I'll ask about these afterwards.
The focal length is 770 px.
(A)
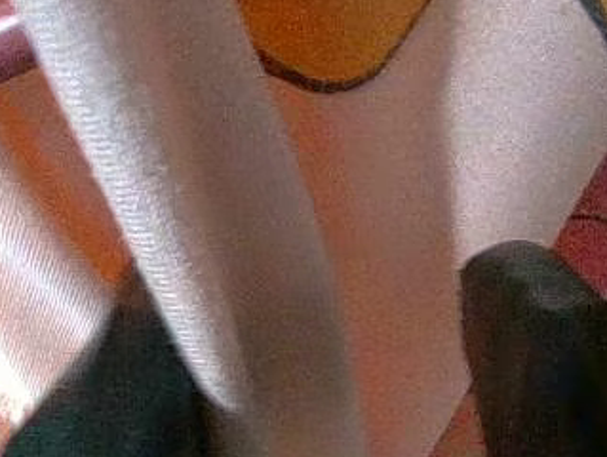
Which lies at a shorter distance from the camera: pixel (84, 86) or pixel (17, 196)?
pixel (84, 86)
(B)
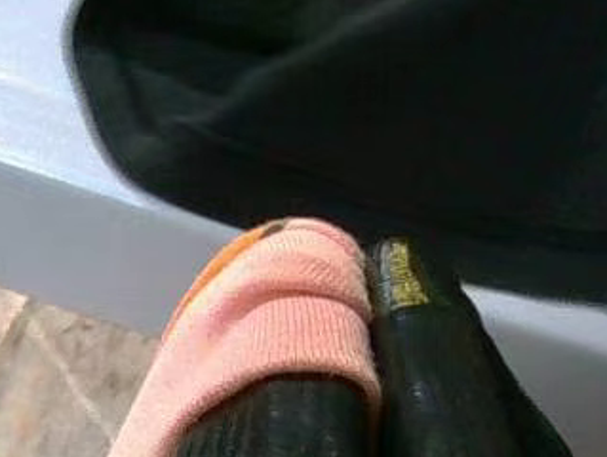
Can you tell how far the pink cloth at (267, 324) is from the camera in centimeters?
roughly 7.1 centimeters
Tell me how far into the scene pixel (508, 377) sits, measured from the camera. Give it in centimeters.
roughly 7.2 centimeters
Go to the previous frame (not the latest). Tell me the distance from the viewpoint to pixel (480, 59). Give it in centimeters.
roughly 10.2 centimeters
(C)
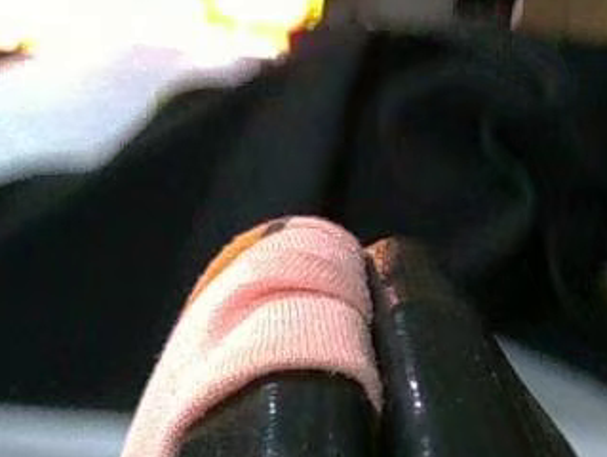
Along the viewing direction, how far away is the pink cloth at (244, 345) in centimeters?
roughly 6.8 centimeters
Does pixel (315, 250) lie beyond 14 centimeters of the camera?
no
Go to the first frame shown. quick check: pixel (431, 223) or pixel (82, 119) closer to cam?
pixel (82, 119)
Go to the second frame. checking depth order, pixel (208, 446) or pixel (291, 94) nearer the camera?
pixel (208, 446)
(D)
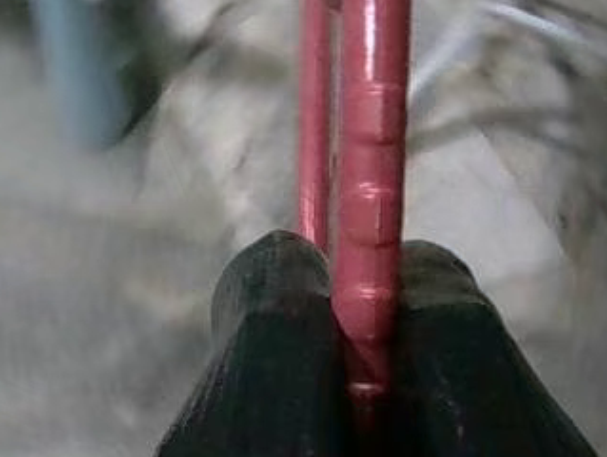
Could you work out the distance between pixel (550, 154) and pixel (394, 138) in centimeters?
roughly 93.9 centimeters
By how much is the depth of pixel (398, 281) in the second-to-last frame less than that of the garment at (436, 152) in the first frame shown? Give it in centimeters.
2.2 centimeters
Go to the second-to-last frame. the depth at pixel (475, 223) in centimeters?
roughly 26.2 centimeters
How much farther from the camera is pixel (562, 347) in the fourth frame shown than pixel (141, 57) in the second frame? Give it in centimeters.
63.3 centimeters
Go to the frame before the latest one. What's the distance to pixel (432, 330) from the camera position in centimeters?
roughly 7.2 centimeters
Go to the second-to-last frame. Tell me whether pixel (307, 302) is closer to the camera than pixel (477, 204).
yes
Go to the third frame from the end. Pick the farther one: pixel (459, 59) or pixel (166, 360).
pixel (459, 59)
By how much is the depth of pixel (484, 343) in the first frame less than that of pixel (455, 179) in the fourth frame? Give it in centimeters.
83.8 centimeters
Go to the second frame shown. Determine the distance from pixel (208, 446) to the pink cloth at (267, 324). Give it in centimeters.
roughly 1.3 centimeters
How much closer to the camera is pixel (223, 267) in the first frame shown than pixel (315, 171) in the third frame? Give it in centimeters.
17.3 centimeters
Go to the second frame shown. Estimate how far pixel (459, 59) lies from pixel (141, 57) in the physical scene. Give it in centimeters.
roughly 9.0 centimeters
